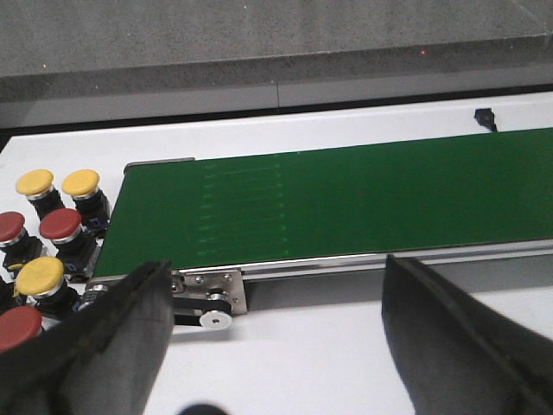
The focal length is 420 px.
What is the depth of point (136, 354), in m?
0.092
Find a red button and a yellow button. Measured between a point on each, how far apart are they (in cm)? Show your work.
Red button: pixel (58, 225), depth ≈ 40.5 cm
Yellow button: pixel (41, 274), depth ≈ 36.6 cm
Gap in the image plane ≈ 3.9 cm
Depth gap = 40.5 − 36.6 = 3.9 cm
Distance = √(gap in the image plane² + depth gap²) = √(3.9² + 3.9²) = 5.5 cm
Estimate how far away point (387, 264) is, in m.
0.117
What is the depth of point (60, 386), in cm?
6.5
